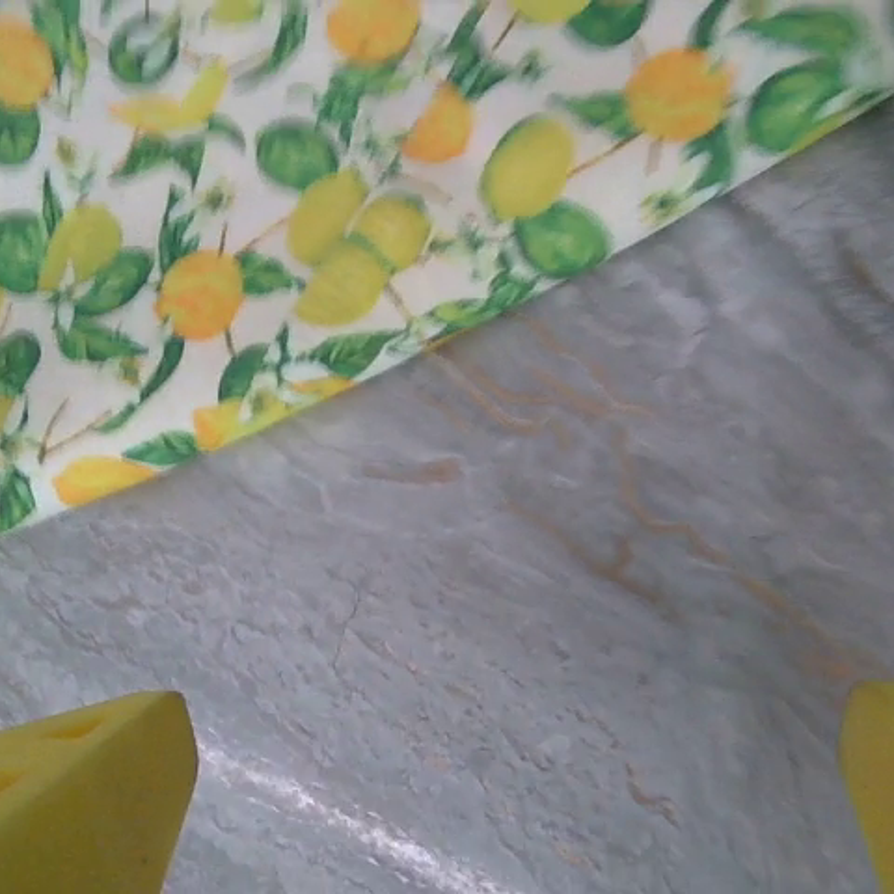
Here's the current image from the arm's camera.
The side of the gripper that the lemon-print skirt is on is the left.
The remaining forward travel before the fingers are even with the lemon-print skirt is 0.11 metres.
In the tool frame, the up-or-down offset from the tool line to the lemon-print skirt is 0.05 metres up.
